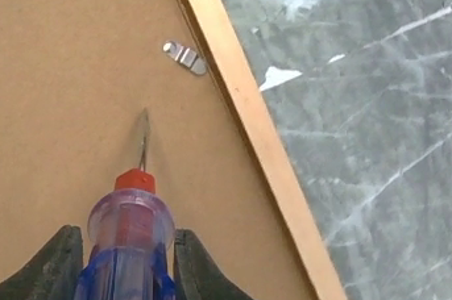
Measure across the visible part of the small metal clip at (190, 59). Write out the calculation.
True size ≈ 2.2 cm
Endpoints: (166, 43), (207, 70)
Size in pixels = √((207 − 166)² + (70 − 43)²) = 49 px
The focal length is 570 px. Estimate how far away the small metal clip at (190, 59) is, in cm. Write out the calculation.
Distance from the camera = focal length × true size / size in pixels = 570 × 2.2 / 49 = 25.6 cm
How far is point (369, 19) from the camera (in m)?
0.31
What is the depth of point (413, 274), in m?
0.33
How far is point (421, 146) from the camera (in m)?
0.33
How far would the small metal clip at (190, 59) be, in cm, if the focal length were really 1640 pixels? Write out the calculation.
Distance from the camera = focal length × true size / size in pixels = 1640 × 2.2 / 49 = 73.6 cm
